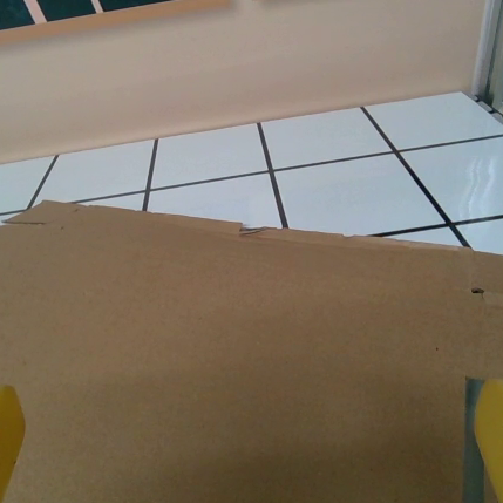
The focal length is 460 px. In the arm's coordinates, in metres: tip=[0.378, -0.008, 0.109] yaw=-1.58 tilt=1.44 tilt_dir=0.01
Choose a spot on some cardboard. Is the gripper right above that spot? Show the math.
Cardboard: at (198, 366)
Where the gripper would land: below the picture
Offset right in the picture ≈ -0.035 m
Offset up in the picture ≈ 0.095 m
Picture right, in the arm's axes = (cos(yaw), sin(yaw)) = (cos(-1.58), sin(-1.58)) = (-0.009, -1.000)
Picture up, in the arm's axes = (-sin(yaw), cos(yaw)) = (1.000, -0.009)
Move = offset right × picture right + offset up × picture up = -0.035 × (-0.009, -1.000) + 0.095 × (1.000, -0.009) = (0.095, 0.034) m
Target = tip + move = (0.378, -0.008) + (0.095, 0.034) = (0.473, 0.026) m
Distance to move = √(0.095² + 0.034²) = 0.101 m
Lined up (within 0.02 m)? 0.101 ≥ 0.02, so no
